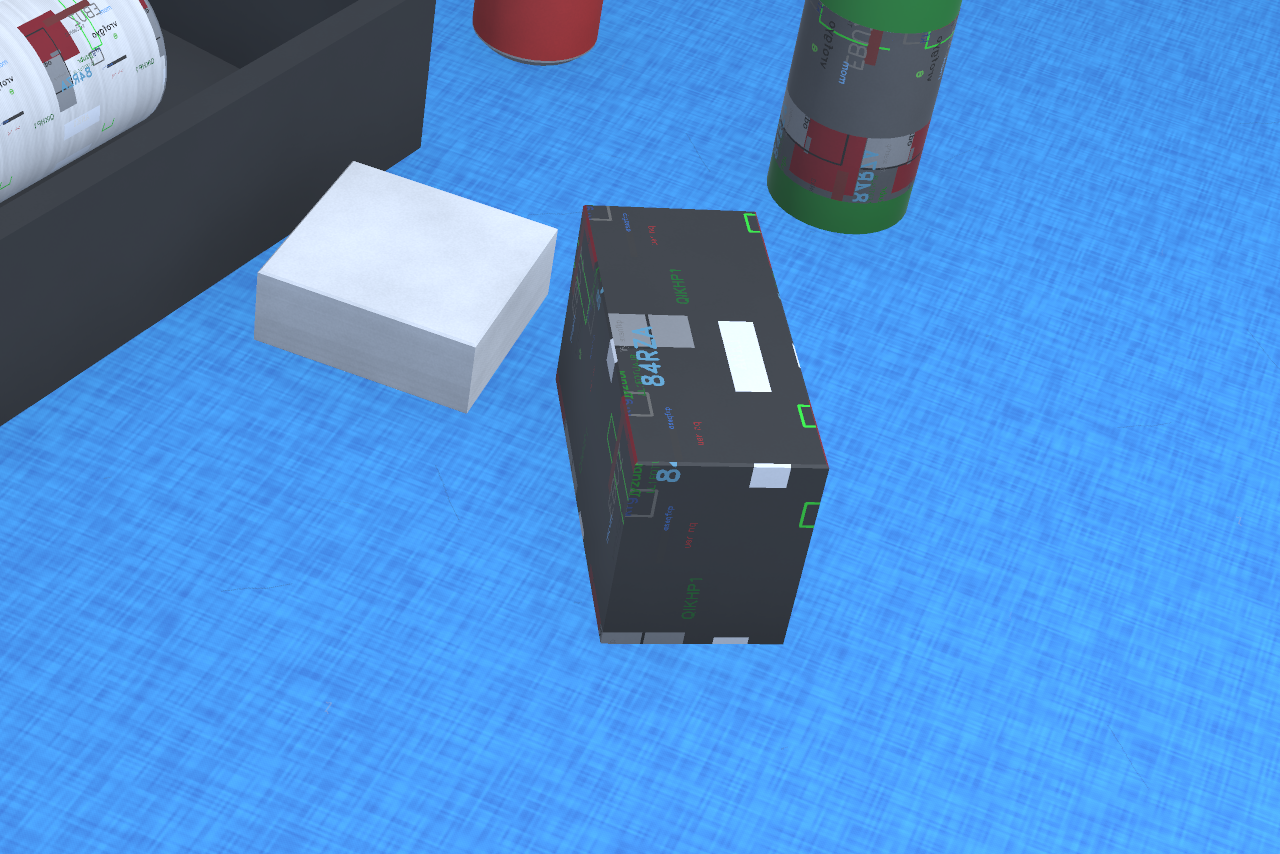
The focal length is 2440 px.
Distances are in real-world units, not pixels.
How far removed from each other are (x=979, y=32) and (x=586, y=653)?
1.451ft

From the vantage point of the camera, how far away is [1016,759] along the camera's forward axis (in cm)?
75.4

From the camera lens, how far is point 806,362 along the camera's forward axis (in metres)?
0.89

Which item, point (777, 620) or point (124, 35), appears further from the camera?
point (124, 35)

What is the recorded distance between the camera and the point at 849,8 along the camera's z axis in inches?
35.22

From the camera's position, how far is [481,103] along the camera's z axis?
3.237 ft

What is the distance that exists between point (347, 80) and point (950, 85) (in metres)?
0.29

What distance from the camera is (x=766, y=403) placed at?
745mm

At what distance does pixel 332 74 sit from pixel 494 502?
0.18 meters

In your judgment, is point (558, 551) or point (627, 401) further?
point (558, 551)

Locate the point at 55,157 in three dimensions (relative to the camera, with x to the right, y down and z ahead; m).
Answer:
(-0.208, -0.096, 0.868)

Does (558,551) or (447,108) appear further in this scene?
(447,108)

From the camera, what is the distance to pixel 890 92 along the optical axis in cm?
91.3

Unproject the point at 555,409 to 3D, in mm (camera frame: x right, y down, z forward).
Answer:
(-29, -6, 848)

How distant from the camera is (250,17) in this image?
3.139ft

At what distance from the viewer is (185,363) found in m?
0.84

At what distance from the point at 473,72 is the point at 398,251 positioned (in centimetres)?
17.3
